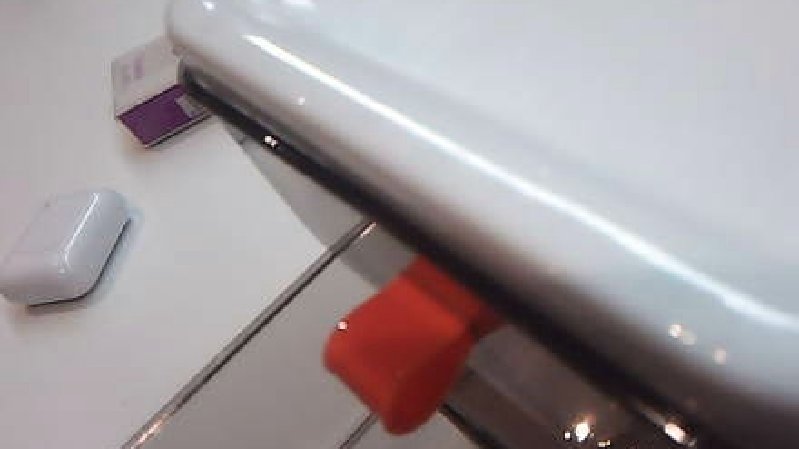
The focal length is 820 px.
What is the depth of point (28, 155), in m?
0.450
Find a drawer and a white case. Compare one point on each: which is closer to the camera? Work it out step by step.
Drawer: pixel (694, 66), depth ≈ 8.2 cm
White case: pixel (64, 246), depth ≈ 34.2 cm
Comparison: 8.2 < 34.2
Closer: drawer
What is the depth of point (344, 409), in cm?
26.7
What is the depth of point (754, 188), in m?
0.069
